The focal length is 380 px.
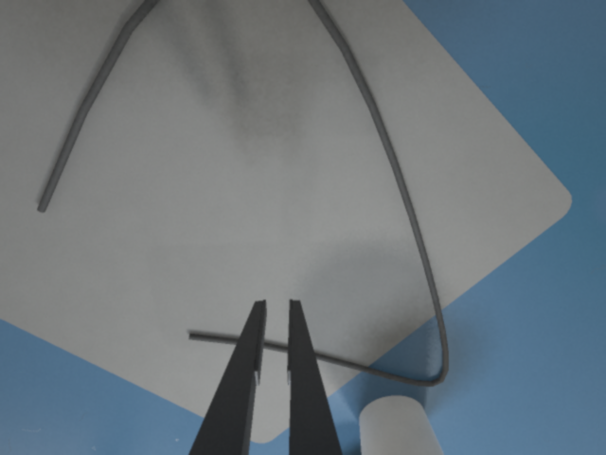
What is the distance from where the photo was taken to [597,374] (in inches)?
10.02

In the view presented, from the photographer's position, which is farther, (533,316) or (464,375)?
(464,375)

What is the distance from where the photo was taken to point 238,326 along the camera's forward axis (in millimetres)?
226

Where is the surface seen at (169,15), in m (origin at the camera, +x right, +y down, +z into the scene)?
(-0.052, -0.083, 0.150)

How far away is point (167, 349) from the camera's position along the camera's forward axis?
0.764ft

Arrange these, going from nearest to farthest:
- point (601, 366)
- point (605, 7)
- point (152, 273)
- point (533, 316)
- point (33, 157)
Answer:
point (605, 7) < point (33, 157) < point (152, 273) < point (533, 316) < point (601, 366)

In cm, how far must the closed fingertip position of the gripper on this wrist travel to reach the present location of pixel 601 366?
23.7

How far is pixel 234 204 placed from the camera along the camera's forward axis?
0.189 m

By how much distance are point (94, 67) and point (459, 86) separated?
0.154 metres

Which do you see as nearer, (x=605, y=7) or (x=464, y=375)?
(x=605, y=7)

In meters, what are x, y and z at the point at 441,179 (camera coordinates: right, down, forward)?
(0.067, -0.023, 0.185)

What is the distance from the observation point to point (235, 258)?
0.667ft

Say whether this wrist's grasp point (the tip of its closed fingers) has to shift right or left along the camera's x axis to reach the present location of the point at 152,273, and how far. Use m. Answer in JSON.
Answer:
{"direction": "left", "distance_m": 0.071}

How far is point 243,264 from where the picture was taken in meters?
0.206

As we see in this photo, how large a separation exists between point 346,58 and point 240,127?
53mm

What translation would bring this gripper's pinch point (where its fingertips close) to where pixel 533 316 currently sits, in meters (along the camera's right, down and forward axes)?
(0.147, 0.023, 0.082)

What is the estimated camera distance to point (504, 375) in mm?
252

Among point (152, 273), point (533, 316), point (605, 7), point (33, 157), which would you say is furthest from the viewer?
point (533, 316)

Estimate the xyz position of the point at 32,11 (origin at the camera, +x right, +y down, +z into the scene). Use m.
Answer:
(-0.104, -0.083, 0.148)

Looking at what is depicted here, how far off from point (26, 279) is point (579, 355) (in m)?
0.331

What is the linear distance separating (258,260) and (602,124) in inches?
6.91

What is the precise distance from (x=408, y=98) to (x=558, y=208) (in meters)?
0.099

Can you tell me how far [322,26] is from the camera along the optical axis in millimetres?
153

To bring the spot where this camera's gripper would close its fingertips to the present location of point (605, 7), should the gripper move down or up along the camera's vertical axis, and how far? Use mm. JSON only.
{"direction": "up", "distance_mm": 118}

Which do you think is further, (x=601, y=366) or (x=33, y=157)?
(x=601, y=366)

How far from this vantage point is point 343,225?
0.196 meters

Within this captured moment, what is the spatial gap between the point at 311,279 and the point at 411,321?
0.067 metres
